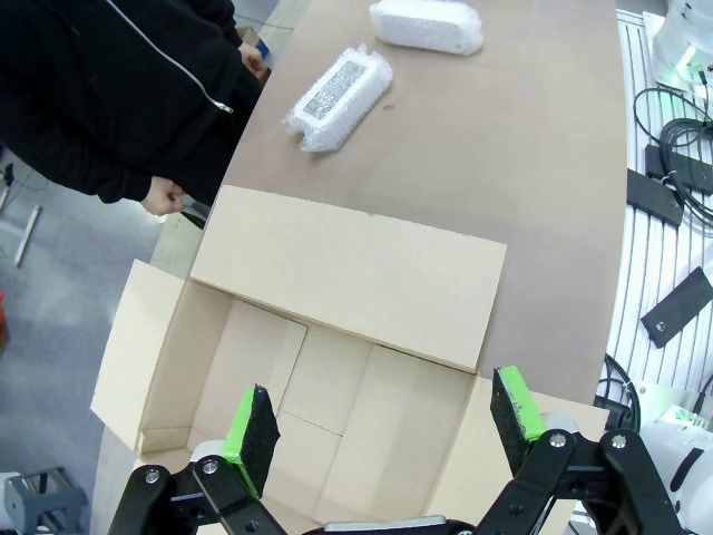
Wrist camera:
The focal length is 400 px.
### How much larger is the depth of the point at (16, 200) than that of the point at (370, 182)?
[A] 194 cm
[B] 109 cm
[A]

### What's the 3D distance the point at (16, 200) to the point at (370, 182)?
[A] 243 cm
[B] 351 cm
[B]

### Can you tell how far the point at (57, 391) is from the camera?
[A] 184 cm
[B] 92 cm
[A]

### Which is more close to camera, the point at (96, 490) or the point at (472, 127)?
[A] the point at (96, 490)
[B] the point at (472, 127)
[B]

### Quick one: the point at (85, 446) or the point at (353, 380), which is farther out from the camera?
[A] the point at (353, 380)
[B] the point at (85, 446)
[B]

